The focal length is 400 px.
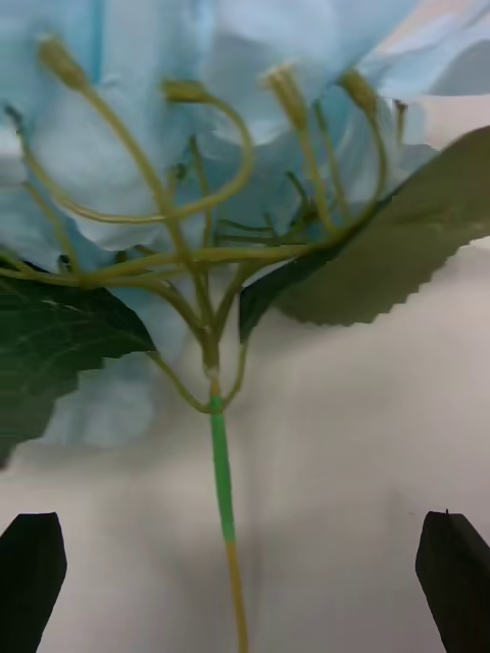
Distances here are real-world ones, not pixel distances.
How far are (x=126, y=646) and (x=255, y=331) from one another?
0.125 m

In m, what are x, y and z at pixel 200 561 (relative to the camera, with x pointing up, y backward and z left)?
(-0.086, -0.146, 0.015)

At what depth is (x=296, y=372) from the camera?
145 millimetres

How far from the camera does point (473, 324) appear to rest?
15.2 cm

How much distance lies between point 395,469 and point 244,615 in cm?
7.9

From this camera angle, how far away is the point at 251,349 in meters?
0.143

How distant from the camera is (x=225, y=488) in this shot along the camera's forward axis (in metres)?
0.139

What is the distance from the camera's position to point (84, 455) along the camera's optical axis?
0.139 metres

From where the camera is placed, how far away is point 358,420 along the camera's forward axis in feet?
0.489

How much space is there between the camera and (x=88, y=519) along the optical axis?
0.140 meters

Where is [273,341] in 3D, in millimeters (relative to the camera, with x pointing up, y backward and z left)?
(-5, -144, -11)

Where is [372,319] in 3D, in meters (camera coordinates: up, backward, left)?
(0.003, -0.147, -0.048)

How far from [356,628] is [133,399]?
0.125 m

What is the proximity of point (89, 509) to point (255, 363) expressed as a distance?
0.256 feet

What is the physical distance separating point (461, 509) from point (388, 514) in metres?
0.031

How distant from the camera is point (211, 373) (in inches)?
5.49

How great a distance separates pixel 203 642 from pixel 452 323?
0.499ft

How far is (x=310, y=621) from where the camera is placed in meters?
0.152
